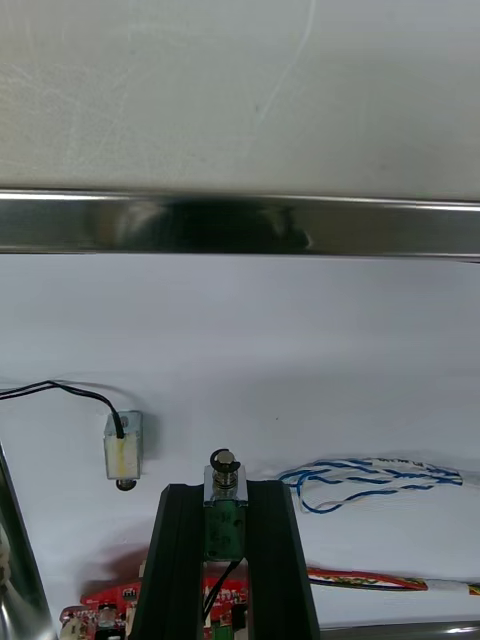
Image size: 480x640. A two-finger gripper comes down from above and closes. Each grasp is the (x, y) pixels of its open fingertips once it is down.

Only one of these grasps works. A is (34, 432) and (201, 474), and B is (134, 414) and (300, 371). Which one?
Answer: A

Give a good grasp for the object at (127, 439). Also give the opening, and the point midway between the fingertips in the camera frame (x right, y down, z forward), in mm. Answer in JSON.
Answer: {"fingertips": [[70, 435], [172, 415]], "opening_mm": 35, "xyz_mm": [-36, 38, 129]}

